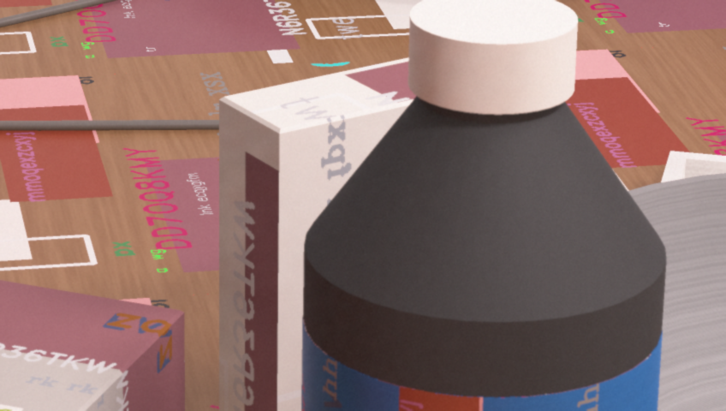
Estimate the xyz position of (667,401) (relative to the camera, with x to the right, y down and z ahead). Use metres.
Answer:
(0.071, 0.045, 0.667)

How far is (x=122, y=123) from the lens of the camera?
2.840 feet

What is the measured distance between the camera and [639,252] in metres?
0.517

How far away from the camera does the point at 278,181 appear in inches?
24.94

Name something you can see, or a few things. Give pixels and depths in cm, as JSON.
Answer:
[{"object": "bottle", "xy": [484, 239], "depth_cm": 50.3}]

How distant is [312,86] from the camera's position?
65.5 cm

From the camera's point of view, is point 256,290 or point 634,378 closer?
point 634,378

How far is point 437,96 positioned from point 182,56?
430 millimetres

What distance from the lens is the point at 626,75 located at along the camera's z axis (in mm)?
921

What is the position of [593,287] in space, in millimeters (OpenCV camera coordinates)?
(41, 14, 506)

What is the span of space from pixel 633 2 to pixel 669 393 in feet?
1.120

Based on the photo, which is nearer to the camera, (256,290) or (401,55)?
(256,290)

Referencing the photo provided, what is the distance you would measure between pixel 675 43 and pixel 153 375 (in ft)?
1.192

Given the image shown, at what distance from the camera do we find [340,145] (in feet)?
2.099

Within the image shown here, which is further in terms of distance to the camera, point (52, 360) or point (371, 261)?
point (52, 360)

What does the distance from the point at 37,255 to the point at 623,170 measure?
17.9 cm

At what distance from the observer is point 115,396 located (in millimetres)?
614

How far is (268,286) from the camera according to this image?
646mm
